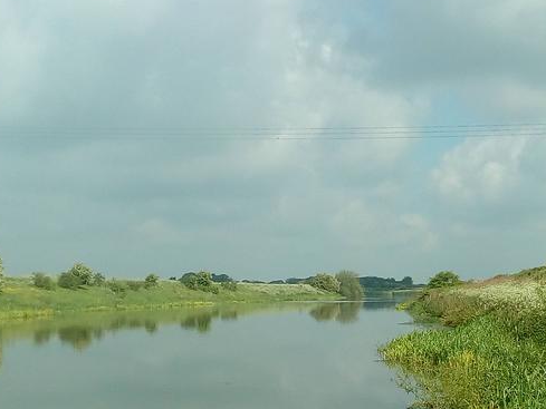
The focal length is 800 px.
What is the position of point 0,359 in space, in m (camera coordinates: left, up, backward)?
(8.14, -4.78, -25.00)

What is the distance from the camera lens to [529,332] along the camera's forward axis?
644 inches

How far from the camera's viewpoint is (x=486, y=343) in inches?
624

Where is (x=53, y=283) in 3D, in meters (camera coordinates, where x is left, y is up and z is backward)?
(18.31, -6.95, -70.00)

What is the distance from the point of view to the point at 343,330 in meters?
37.7

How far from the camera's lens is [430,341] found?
19.1m

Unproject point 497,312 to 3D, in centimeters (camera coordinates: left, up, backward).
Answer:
(-650, -314, -2239)

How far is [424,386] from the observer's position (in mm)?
15172

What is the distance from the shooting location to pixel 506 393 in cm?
1045

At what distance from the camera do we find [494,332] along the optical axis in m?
18.1

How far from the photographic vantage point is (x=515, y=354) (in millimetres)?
13506

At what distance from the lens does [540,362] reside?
1234 cm
